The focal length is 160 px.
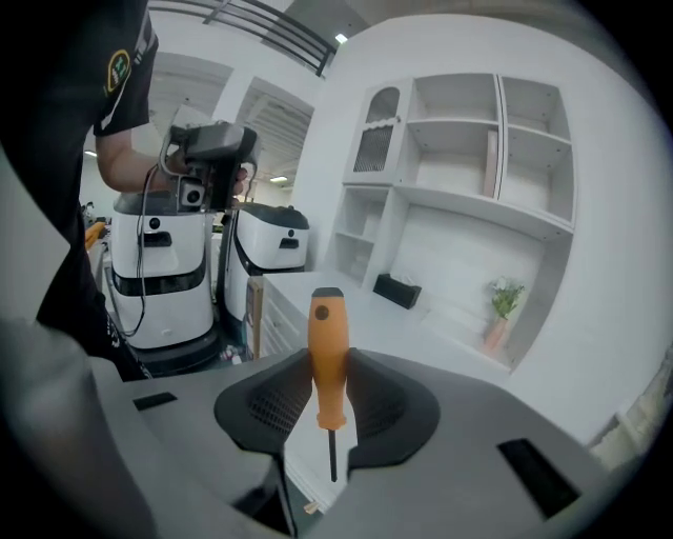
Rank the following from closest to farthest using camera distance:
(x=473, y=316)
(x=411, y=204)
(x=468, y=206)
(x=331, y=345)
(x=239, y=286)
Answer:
(x=331, y=345) → (x=468, y=206) → (x=473, y=316) → (x=411, y=204) → (x=239, y=286)

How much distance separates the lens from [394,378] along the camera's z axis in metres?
0.064

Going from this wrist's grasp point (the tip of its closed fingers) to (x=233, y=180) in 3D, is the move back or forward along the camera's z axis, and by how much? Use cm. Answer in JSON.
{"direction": "forward", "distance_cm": 3.8}

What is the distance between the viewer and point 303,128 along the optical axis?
1.934 metres

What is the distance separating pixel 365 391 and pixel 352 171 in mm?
870

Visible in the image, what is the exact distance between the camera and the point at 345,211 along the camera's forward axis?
2.745ft

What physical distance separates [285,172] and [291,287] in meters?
4.625

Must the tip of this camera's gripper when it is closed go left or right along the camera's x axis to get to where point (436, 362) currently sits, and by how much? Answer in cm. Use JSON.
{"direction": "right", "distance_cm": 29.8}

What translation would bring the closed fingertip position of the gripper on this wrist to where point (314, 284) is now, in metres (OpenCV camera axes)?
(-0.087, 0.009, 0.611)

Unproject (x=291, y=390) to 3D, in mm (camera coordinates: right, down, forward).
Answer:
(-26, 72, 81)

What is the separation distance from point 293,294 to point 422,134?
92.5cm

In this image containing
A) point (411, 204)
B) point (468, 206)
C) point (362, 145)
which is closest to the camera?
point (468, 206)

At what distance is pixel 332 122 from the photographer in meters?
1.133

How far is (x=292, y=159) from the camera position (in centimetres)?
329.0

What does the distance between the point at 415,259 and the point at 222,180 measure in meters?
0.844

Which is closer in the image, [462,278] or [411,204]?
[462,278]

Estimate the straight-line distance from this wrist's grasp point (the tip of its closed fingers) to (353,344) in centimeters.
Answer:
32.6

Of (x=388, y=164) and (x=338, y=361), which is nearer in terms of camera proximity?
(x=338, y=361)

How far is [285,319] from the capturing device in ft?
1.832

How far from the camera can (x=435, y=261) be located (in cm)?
71.3

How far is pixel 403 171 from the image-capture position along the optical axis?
0.627m

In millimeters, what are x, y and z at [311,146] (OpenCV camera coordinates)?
(-238, -1240, 1346)

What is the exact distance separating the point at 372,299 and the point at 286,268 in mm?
684

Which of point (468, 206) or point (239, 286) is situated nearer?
point (468, 206)

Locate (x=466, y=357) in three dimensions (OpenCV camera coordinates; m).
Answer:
(0.440, 0.291, 0.408)

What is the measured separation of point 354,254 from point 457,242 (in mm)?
592

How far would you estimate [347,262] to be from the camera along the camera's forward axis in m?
1.004
